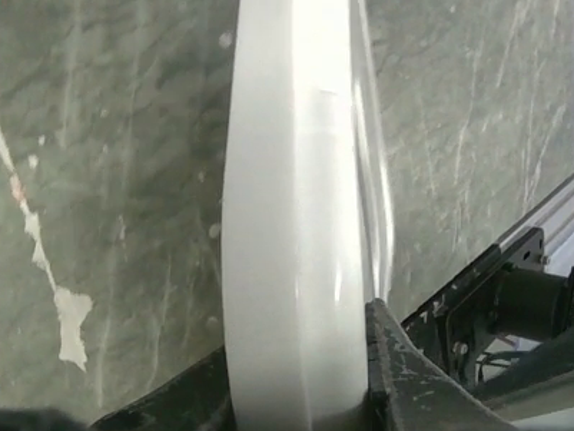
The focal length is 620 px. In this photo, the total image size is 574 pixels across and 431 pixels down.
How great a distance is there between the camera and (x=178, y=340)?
313 millimetres

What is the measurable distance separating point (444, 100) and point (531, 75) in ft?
0.535

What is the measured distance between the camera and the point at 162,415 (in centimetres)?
7.8

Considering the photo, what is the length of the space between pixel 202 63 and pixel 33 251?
115 mm

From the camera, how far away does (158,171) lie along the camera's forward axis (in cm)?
29.3

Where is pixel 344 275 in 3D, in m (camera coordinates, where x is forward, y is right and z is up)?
(0.091, 0.009, -0.009)

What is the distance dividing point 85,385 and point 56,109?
11.9 centimetres

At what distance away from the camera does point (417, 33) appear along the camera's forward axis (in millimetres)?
427

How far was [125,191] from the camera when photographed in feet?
0.928

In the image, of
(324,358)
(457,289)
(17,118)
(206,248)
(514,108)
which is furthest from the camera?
(514,108)

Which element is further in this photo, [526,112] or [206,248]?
[526,112]

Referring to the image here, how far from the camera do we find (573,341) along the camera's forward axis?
0.525 feet

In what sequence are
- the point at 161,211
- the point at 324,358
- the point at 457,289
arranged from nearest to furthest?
the point at 324,358
the point at 161,211
the point at 457,289

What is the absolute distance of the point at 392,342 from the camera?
0.112 m

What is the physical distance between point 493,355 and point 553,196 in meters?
0.204

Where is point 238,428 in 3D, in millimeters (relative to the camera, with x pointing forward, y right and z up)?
(87, -7, -30)

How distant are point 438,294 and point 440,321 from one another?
0.022 metres

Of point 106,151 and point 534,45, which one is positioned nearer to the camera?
point 106,151

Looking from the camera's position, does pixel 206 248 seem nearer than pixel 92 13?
No

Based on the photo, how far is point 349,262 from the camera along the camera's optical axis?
0.092 meters

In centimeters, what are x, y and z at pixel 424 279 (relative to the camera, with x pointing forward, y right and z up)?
(47.2, 10.8, -5.0)

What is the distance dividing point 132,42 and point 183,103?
0.120 ft

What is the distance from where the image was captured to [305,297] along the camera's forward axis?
0.086 m
